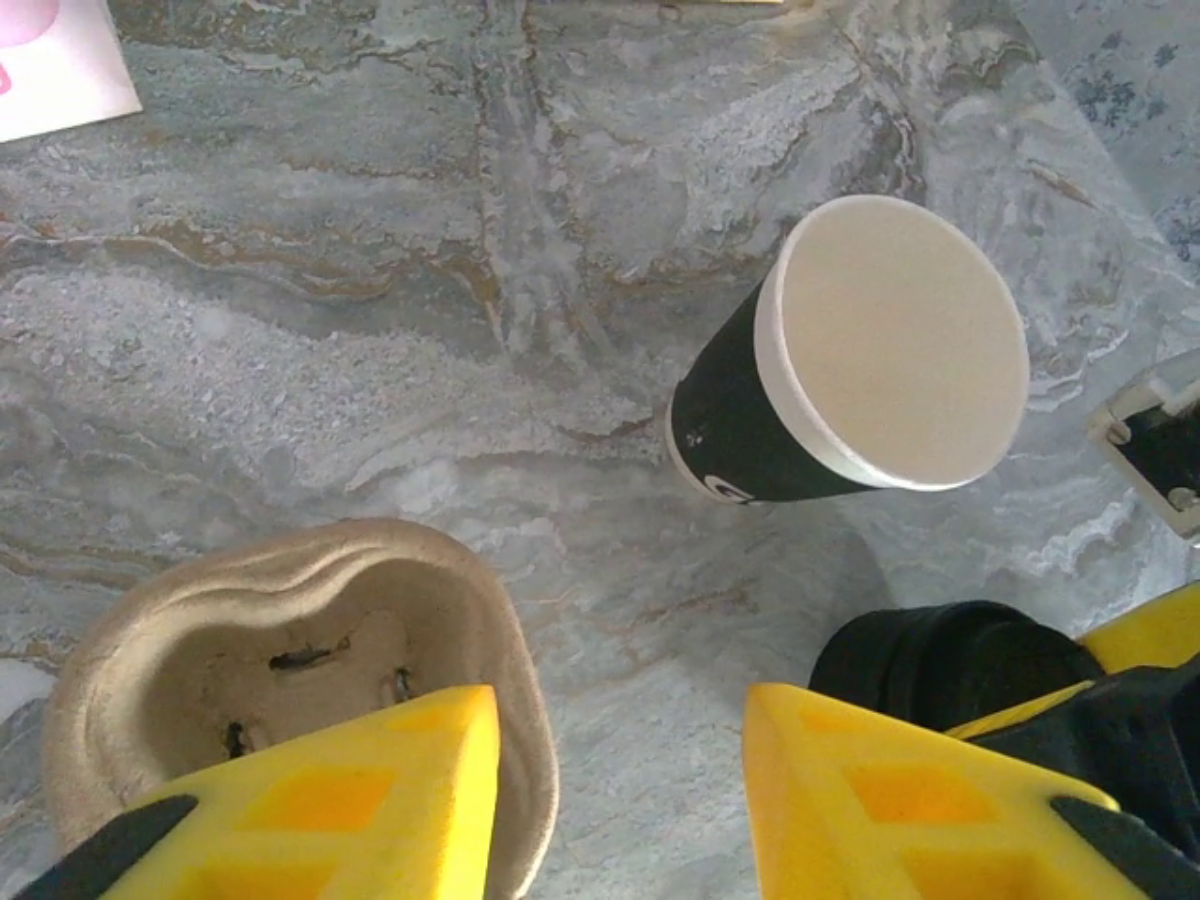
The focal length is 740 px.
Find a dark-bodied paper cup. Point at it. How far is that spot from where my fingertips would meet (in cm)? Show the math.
Where the fingertips would meet: at (619, 728), depth: about 9.3 cm
Dark-bodied paper cup: at (780, 394), depth: about 19.8 cm
Forward = object depth - fingertip depth = 19.8 - 9.3 = 10.5 cm
Right of the fingertips: about 4.5 cm
Down from the fingertips: about -5.0 cm
Total distance = sqrt(forward^2 + right^2 + down^2) = sqrt(10.5^2 + 4.5^2 + (-5.0)^2) = 12.5 cm
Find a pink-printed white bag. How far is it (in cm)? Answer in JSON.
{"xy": [64, 75], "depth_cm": 23.8}
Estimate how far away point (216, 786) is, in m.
0.065
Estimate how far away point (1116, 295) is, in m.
0.408
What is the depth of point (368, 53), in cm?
29.9
